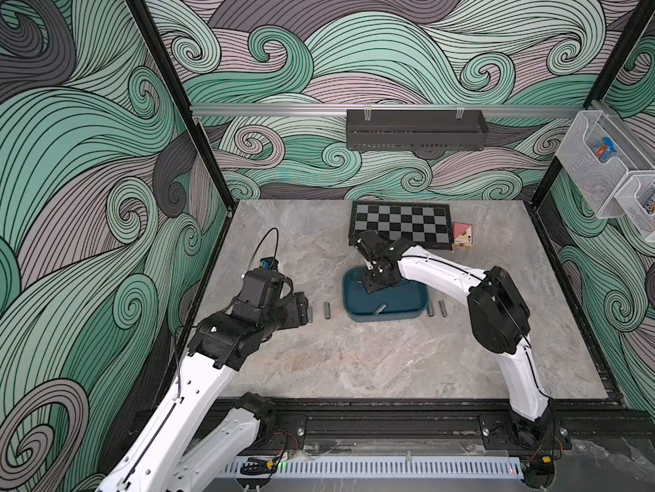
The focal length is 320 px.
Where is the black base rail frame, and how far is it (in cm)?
(591, 424), 77.0 cm
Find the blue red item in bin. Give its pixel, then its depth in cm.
(606, 147), 84.3 cm
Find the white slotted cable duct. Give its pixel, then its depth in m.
(460, 466), 0.712 m
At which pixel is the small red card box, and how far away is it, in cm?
(462, 232), 111.9 cm
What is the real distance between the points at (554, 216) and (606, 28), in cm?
58.3
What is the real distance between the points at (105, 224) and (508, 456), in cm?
101.7
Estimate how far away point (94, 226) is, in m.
0.660
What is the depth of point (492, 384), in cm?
82.0
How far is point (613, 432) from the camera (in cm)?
76.1
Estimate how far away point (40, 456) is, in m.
0.551
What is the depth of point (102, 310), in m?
0.678
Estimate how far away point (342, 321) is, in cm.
93.2
